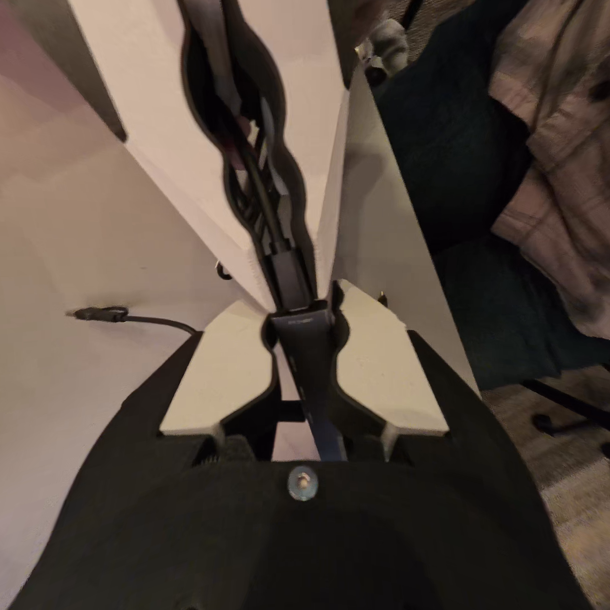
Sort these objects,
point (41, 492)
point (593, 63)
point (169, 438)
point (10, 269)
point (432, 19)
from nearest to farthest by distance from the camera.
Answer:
point (169, 438)
point (593, 63)
point (10, 269)
point (41, 492)
point (432, 19)

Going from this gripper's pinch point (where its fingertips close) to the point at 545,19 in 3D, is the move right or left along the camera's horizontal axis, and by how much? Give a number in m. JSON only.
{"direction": "right", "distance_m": 0.205}

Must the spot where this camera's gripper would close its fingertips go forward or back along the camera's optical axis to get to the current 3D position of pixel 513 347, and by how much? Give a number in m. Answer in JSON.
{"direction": "forward", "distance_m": 0.156}

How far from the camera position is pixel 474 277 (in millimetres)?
308

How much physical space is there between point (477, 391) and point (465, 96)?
307mm

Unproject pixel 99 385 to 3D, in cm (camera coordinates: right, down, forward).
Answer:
(-19.4, 7.6, 24.1)

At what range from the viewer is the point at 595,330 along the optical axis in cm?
26.3

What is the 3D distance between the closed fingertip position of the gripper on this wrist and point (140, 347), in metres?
0.189

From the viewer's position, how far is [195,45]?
0.072 metres

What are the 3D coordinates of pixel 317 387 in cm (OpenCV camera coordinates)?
(0.5, 3.4, 10.7)

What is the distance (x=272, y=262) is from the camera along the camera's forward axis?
0.087 meters

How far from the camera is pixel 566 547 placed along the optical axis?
122.9 cm

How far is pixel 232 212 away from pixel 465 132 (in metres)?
0.310

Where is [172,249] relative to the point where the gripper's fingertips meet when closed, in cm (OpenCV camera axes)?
(-12.0, -3.9, 8.7)

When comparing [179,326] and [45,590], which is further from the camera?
[179,326]

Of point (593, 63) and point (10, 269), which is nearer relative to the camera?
point (593, 63)

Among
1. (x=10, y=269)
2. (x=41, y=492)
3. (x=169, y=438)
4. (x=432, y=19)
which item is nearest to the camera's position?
(x=169, y=438)

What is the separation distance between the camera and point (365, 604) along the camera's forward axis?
3.6cm

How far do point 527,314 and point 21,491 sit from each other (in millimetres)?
554

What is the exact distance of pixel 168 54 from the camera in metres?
0.067

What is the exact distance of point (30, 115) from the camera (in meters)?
0.206

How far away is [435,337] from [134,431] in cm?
26.7

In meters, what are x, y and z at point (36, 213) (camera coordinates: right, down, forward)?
(-0.227, -0.077, 0.216)

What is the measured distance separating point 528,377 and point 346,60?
402 mm

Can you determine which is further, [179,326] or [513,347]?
[513,347]

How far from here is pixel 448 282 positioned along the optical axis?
0.320 meters

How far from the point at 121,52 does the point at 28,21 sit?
0.066 ft
